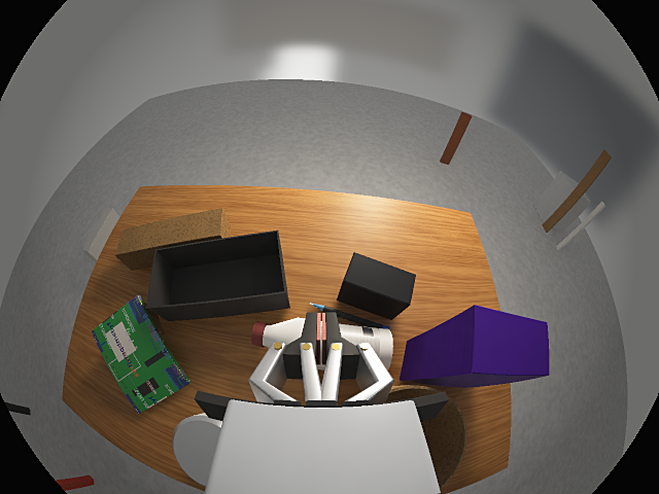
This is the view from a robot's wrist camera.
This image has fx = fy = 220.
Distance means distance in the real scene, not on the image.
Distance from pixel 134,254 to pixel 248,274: 20.1 cm
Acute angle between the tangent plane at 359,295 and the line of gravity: 0 degrees
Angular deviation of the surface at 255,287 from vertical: 90 degrees
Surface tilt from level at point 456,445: 90 degrees
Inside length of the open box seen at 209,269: 18.5 cm
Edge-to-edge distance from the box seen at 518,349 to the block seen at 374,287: 3.7 cm
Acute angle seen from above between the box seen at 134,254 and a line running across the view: 13 degrees
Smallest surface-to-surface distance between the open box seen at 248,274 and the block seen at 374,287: 6.4 cm
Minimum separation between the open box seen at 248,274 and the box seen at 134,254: 0.9 cm
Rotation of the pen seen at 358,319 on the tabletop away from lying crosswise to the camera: 19 degrees
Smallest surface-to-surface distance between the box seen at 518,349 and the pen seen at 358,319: 3.1 cm
